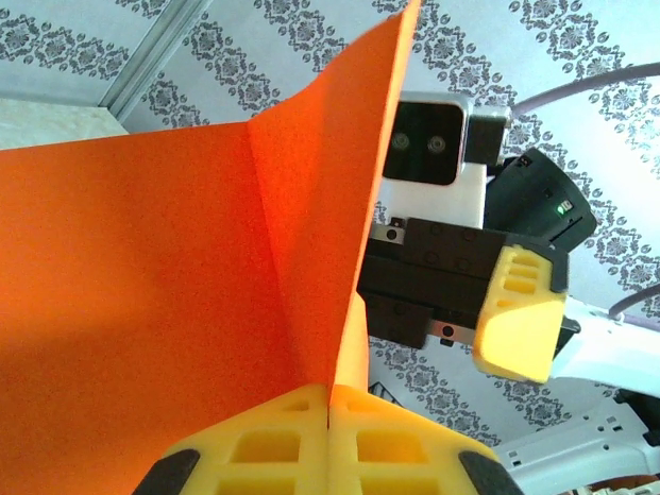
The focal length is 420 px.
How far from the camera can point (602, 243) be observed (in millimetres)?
659

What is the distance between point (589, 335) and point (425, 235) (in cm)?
19.6

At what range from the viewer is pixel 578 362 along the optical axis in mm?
322

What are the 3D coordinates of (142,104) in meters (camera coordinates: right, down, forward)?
(-0.354, -0.271, 0.786)

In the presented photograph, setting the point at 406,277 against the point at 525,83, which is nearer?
the point at 406,277

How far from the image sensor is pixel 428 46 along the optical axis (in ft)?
2.131

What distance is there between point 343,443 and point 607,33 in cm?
73.4

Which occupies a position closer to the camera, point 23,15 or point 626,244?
point 23,15

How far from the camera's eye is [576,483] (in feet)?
1.351

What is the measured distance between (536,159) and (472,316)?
4.66 inches

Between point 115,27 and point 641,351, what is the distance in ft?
2.609

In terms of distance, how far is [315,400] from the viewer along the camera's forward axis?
0.266ft

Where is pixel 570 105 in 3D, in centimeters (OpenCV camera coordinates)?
(35.8, -21.1, 62.5)

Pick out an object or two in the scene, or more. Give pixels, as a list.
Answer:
- orange-red paper [151, 314]

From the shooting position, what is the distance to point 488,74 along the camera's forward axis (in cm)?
64.0

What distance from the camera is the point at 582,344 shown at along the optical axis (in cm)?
31.5

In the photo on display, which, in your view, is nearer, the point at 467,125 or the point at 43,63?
the point at 467,125

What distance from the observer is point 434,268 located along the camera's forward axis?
0.707 ft
